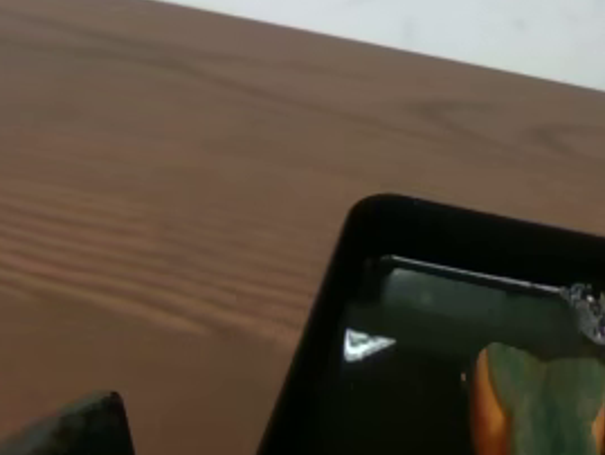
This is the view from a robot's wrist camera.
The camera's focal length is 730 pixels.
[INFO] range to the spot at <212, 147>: 45.7 cm.
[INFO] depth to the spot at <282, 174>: 43.9 cm.
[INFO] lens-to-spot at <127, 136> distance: 45.9 cm.
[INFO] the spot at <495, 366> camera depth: 28.3 cm.
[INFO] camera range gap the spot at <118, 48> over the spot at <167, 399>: 25.0 cm.
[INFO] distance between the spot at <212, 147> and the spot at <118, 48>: 14.9 cm.
